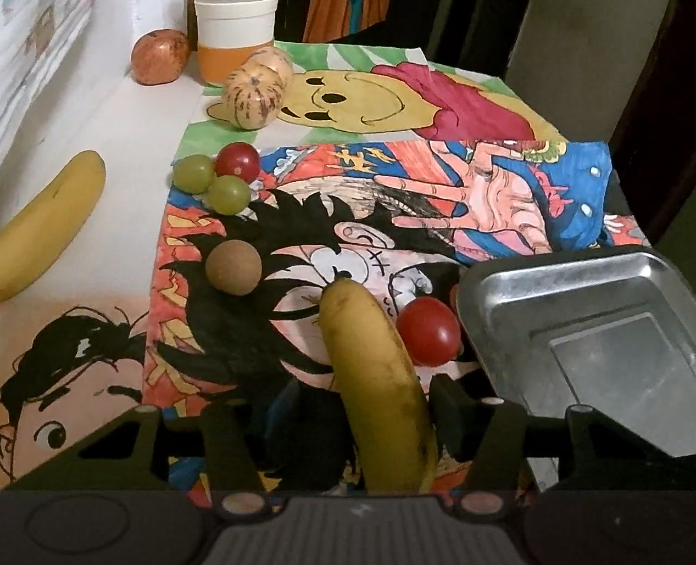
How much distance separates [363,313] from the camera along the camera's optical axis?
15.4 cm

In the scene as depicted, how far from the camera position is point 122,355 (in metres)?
0.164

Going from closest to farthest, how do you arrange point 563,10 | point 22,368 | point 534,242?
1. point 22,368
2. point 534,242
3. point 563,10

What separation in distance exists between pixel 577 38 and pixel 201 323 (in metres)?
1.350

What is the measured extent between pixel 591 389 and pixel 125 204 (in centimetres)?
29.7

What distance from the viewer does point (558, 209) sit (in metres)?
0.285

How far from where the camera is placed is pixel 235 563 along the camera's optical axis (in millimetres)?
45

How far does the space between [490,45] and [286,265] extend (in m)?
2.081

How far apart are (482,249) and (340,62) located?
305 millimetres

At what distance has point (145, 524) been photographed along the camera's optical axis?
0.165 feet

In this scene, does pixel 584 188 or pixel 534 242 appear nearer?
pixel 534 242

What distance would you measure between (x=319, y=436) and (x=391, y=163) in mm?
199

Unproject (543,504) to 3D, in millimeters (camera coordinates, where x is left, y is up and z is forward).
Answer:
(-31, -35, 52)

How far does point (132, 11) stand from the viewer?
0.340 metres

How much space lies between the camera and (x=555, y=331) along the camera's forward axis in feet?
0.679

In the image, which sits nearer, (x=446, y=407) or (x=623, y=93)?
(x=446, y=407)

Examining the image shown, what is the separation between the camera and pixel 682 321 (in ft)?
0.727

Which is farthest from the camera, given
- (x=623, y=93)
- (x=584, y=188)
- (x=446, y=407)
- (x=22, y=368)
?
(x=623, y=93)

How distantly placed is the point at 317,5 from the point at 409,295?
73.1cm

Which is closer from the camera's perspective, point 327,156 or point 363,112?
point 327,156

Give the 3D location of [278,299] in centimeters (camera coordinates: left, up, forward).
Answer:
(3.4, -0.8, 19.8)

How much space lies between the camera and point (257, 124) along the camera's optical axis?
0.298 metres

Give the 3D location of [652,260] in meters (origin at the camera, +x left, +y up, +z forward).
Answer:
(-0.229, 0.017, 0.244)
